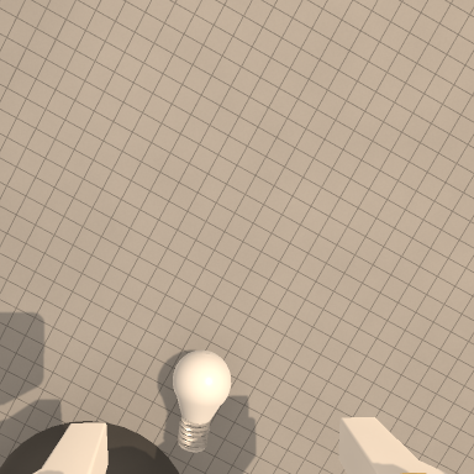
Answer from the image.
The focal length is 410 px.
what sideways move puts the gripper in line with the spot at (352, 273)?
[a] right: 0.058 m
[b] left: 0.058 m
a
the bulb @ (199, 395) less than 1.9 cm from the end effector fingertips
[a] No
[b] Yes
a
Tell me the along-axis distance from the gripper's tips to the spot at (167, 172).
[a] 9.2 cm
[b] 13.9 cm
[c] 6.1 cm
c
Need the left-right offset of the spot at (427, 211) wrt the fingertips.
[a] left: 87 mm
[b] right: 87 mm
b
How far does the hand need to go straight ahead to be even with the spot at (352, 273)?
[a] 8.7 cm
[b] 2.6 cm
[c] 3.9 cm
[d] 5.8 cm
d
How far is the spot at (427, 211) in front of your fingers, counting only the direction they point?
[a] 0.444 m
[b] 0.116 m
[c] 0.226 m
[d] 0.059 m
d
